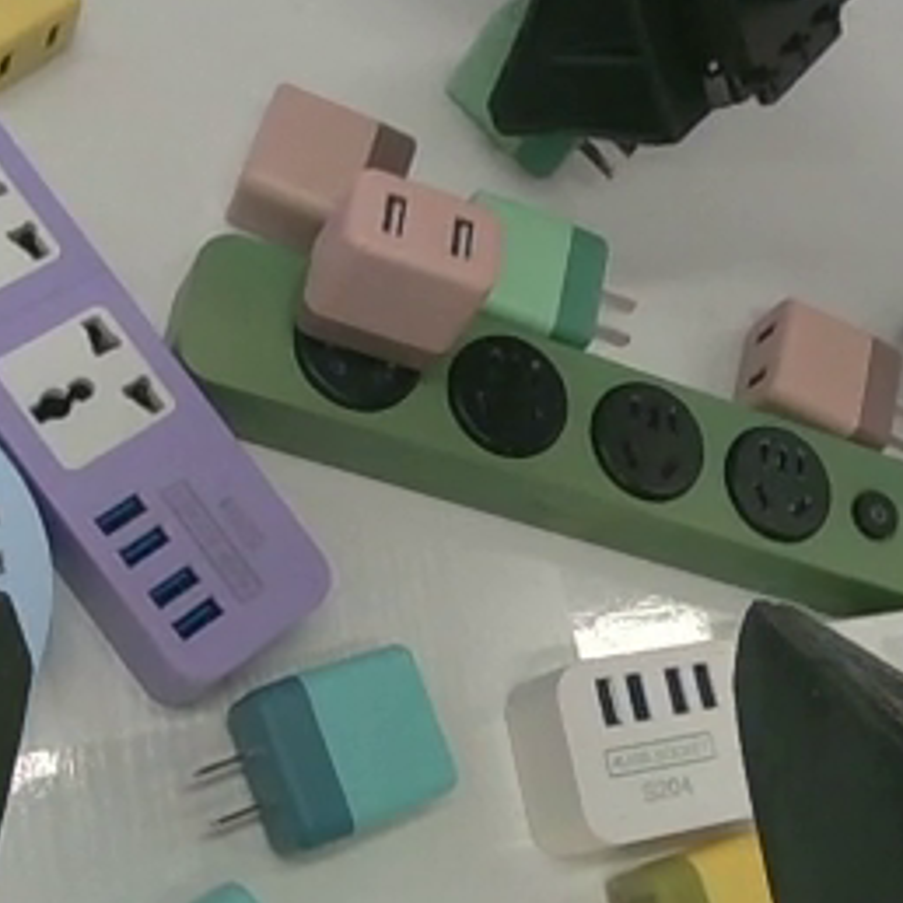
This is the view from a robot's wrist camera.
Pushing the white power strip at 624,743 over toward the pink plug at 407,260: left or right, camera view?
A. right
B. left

B. left

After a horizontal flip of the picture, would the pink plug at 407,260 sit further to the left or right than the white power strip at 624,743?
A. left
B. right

B. right

